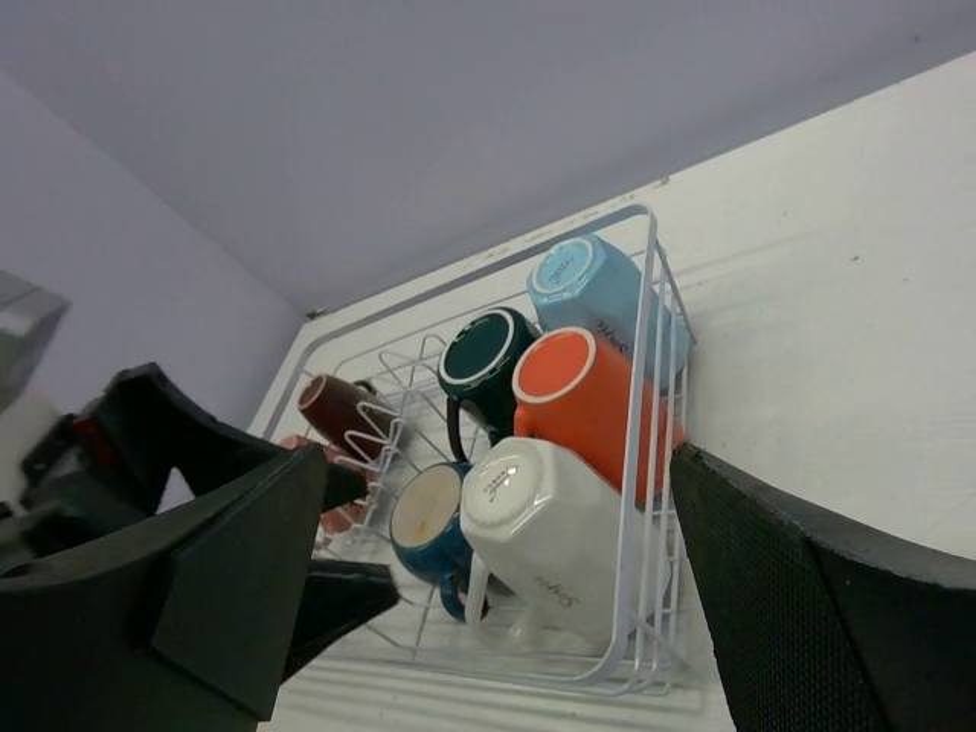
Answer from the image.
<question>If you rotated this photo by 180 degrees, would the white mug near column 540, row 514 be the higher of the two, compared with the dark teal mug near column 479, row 359?
(A) no
(B) yes</question>
<answer>B</answer>
<question>If I want a cropped picture showing the brown cup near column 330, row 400 without the dark teal mug near column 479, row 359, should I cut from the right or left side?
(A) left
(B) right</question>
<answer>B</answer>
<question>Sliding the white mug near column 540, row 514 straight sideways in the image until it meets the brown cup, which direction would it travel: left or right?
(A) left
(B) right</question>
<answer>A</answer>
<question>For an observer way out past the brown cup and the white mug near column 540, row 514, facing the camera, which would be the foreground object, the white mug near column 540, row 514 or the brown cup?
(A) the brown cup
(B) the white mug</question>
<answer>A</answer>
<question>Which of the white mug near column 540, row 514 or the brown cup could the wrist camera touch with a longer straight move?
(A) the white mug
(B) the brown cup</question>
<answer>B</answer>
